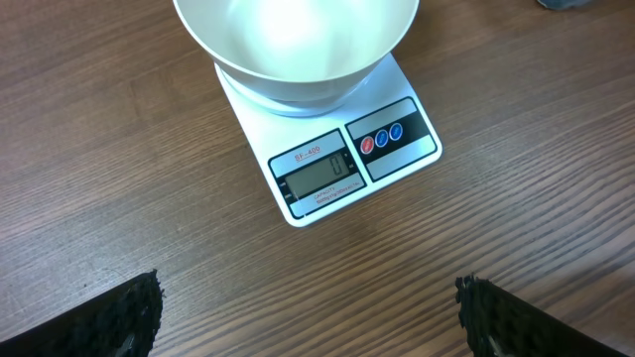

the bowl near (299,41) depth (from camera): 11 inches.
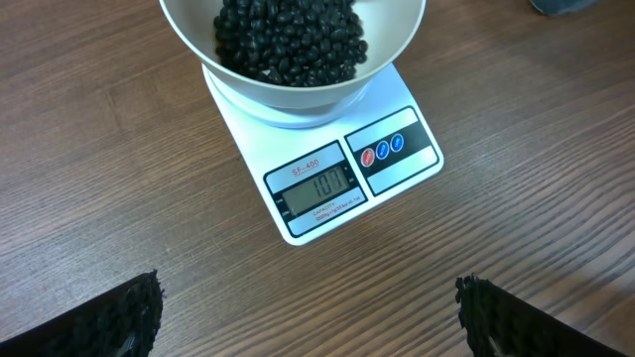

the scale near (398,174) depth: 10 inches.
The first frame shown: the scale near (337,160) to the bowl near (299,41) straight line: 4 inches.
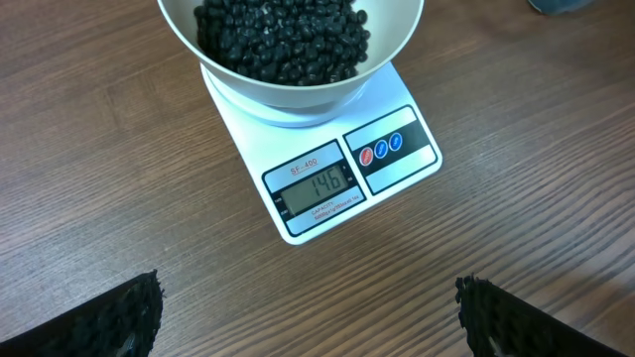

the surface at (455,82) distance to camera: 12 inches.
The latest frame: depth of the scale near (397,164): 11 inches.
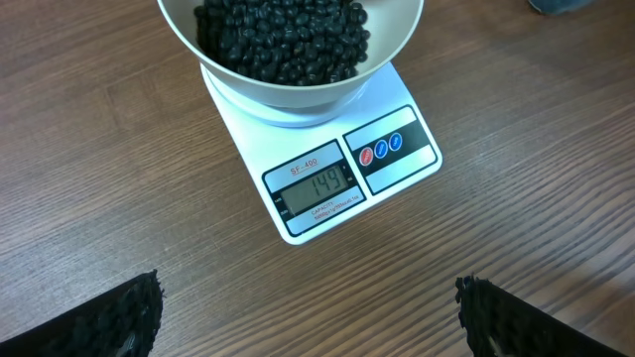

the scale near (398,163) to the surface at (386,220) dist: 2 inches.
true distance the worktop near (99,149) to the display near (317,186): 7 inches.
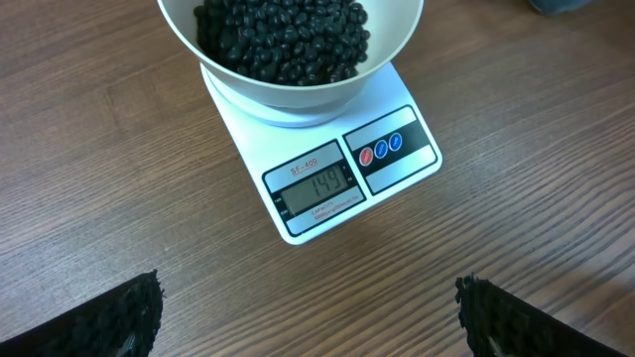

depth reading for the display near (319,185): 10 inches.
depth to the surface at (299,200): 10 inches.
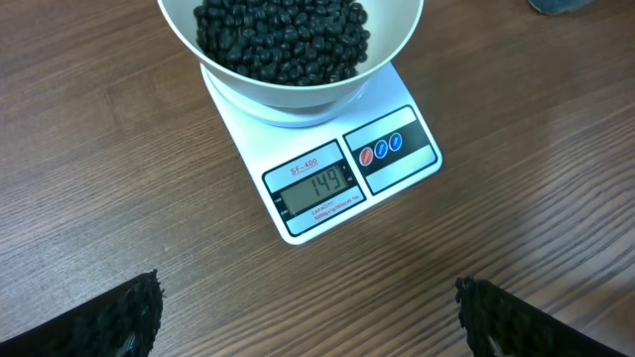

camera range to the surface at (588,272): 11 inches.
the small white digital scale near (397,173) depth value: 10 inches.
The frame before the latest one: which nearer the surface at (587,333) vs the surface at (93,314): The surface at (93,314).
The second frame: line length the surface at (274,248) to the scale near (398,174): 5 inches.
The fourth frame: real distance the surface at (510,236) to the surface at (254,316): 9 inches.
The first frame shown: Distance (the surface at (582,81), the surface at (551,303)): 9 inches.
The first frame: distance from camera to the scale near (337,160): 11 inches.
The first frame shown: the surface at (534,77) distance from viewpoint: 13 inches.
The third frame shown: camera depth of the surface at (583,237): 11 inches.
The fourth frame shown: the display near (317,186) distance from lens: 10 inches.
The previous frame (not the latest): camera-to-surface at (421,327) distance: 10 inches.
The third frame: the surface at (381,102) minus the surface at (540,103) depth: -2 inches.
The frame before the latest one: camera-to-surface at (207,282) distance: 10 inches.
